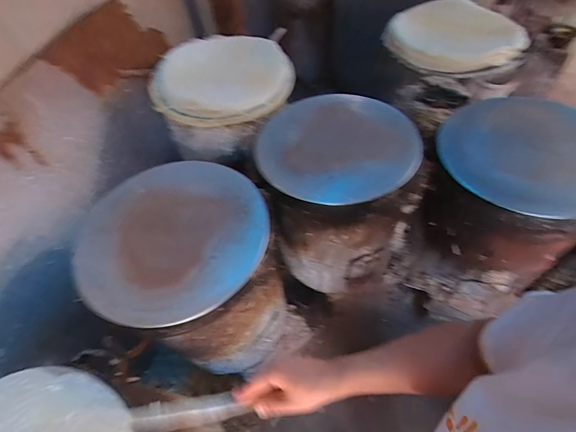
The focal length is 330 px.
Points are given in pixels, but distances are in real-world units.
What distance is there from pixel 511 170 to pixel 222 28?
148.4 cm

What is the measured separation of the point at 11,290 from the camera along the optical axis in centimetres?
77.9

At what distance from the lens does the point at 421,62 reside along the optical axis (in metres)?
0.945

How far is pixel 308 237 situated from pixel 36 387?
574 mm

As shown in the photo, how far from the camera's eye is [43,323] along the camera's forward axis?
83.7 cm

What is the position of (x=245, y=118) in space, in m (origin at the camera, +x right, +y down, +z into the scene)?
(-0.112, -0.261, 0.891)

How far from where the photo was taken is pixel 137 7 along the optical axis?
1.188m

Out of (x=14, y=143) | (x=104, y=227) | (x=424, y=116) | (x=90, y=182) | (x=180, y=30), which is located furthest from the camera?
(x=180, y=30)

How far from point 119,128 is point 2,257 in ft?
1.728

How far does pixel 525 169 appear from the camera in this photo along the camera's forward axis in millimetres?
700

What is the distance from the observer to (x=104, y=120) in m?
1.060

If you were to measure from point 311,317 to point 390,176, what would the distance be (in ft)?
2.785

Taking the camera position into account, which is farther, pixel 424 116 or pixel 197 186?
pixel 424 116

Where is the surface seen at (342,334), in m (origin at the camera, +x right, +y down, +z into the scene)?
(0.233, 0.503, 1.413)

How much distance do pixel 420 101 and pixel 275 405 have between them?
1083mm

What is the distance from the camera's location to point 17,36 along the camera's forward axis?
0.809 meters

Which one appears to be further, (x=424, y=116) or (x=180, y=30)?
(x=180, y=30)

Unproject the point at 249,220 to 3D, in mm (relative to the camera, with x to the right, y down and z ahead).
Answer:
(-77, 10, 675)

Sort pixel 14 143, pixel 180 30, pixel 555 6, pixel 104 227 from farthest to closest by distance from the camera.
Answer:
pixel 555 6, pixel 180 30, pixel 14 143, pixel 104 227

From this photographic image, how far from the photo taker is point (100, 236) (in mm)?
676

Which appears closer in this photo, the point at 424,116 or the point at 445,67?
the point at 445,67

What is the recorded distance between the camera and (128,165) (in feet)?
3.727

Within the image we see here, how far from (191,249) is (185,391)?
0.880 metres
